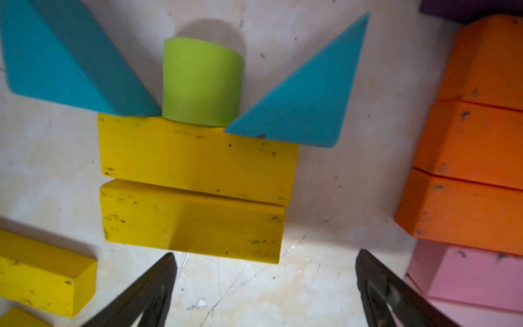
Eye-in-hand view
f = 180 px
**Asked which side of the pink bar at <466, 279> the lime-green stub at <202, 82> is on, which answer would be the truth, right or left?**
left

**Would pushing the lime-green stub at <202, 82> toward the pink bar at <466, 279> send it rightward in this image?**
yes

**After turning the picture upside down, would the lime-green stub at <202, 82> end up nearer the bottom edge than the pink bar at <466, 279>?**
yes

